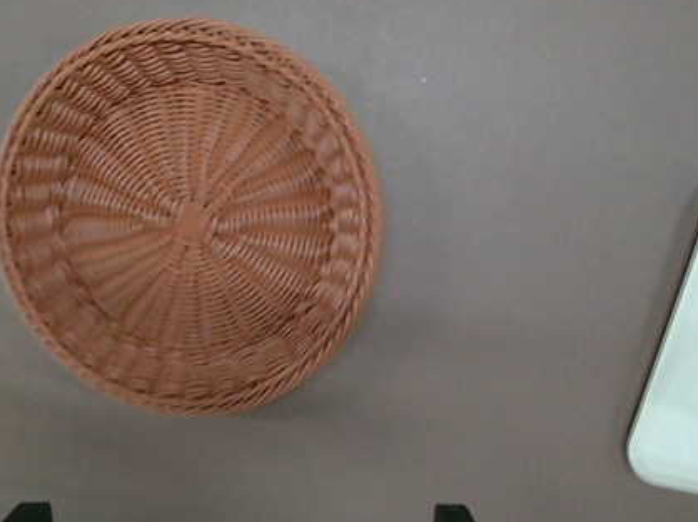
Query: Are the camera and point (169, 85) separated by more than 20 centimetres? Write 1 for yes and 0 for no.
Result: 1
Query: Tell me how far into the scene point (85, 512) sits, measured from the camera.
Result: ~56.3 centimetres
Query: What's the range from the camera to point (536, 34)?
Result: ~51.8 centimetres
